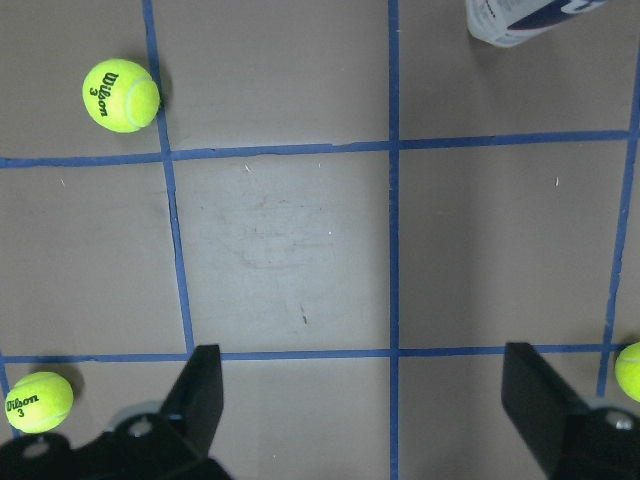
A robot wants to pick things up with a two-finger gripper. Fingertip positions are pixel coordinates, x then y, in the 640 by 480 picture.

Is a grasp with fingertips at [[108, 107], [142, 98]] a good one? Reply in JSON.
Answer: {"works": false, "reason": "too_narrow"}

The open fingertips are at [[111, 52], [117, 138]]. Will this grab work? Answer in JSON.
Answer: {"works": true}

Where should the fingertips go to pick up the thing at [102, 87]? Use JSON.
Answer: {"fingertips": [[123, 48], [126, 142]]}

